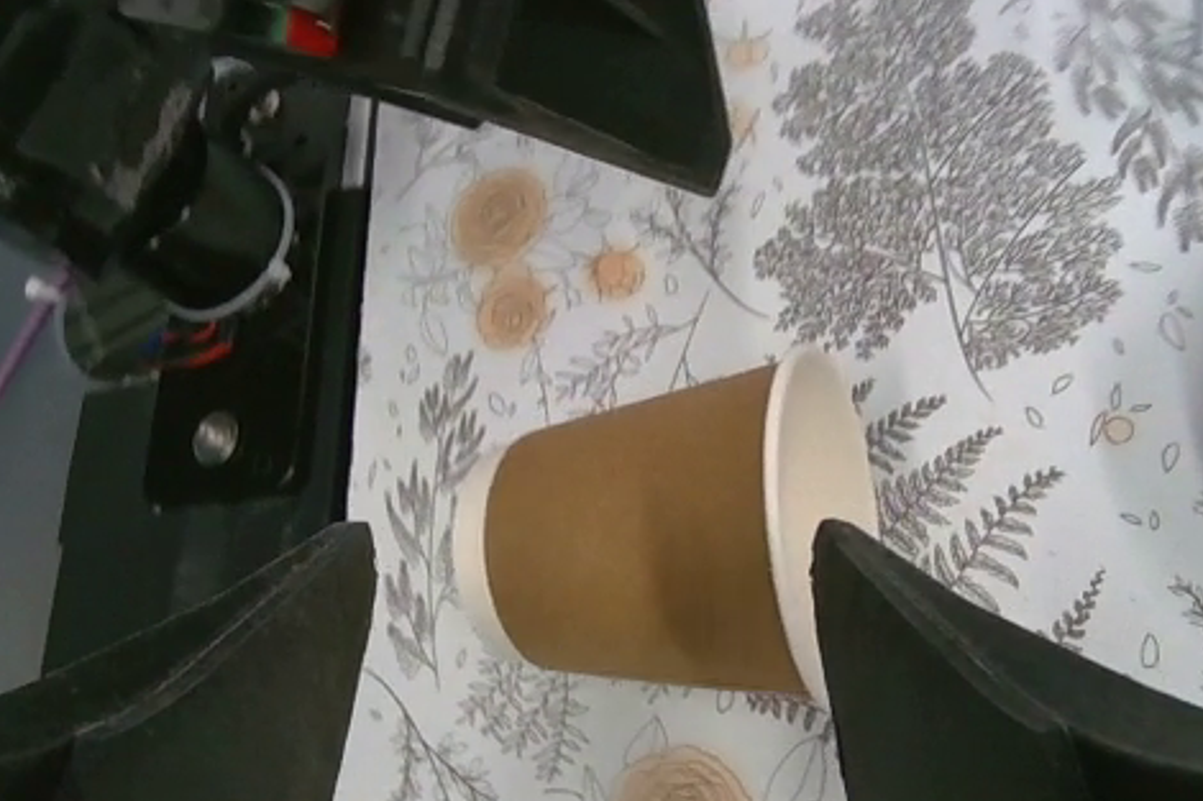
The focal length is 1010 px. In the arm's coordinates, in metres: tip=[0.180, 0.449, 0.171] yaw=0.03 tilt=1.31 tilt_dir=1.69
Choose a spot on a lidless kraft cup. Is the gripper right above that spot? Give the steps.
Lidless kraft cup: at (638, 561)
Spot straight below the gripper: (700, 636)
Gap right in the image: about -0.013 m
Gap up in the image: about 0.015 m
Image right, in the arm's axes = (cos(yaw), sin(yaw)) = (cos(0.03), sin(0.03)) = (1.000, 0.030)
Image up, in the arm's axes = (-sin(yaw), cos(yaw)) = (-0.030, 1.000)
Move = gap right * image right + gap up * image up = -0.013 * (1.000, 0.030) + 0.015 * (-0.030, 1.000) = (-0.013, 0.015) m
Goal = tip + move = (0.180, 0.449) + (-0.013, 0.015) = (0.167, 0.464) m
Length of the move = sqrt((-0.013)^2 + 0.015^2) = 0.01985 m
Lined up (within 0.02 m)? 0.01985 < 0.02, so yes
